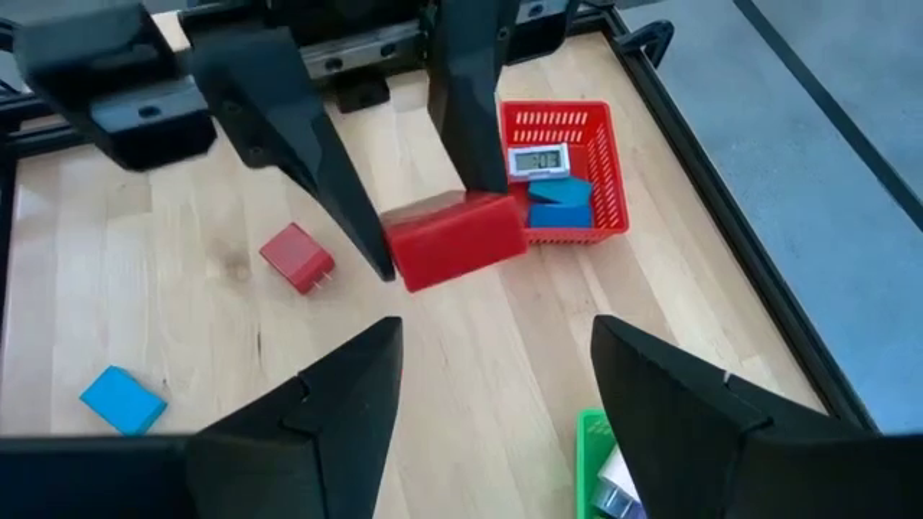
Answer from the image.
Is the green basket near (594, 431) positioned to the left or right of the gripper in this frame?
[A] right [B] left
[A]
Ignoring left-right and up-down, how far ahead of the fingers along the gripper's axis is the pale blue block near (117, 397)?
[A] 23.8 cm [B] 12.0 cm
[A]
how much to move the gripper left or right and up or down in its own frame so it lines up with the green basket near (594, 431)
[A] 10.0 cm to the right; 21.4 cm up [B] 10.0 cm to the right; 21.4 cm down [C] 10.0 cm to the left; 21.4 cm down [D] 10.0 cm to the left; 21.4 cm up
[B]
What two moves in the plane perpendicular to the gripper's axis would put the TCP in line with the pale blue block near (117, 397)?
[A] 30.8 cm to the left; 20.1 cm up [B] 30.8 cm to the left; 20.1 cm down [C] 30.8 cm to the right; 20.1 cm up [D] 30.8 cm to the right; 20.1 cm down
[B]
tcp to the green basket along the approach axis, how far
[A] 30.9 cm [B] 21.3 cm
[B]
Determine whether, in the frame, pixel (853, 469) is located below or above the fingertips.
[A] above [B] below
[B]
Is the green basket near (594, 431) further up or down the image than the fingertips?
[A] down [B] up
[A]
